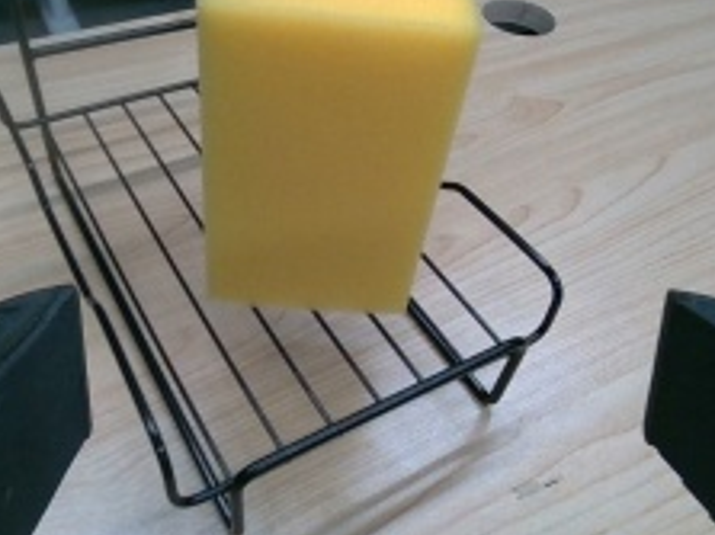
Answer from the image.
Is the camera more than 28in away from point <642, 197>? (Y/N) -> N
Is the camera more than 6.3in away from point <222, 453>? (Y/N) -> Y
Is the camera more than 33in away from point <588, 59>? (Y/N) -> N
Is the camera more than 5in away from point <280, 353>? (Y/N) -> Y
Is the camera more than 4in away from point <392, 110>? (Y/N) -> Y
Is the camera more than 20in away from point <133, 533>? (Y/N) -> N
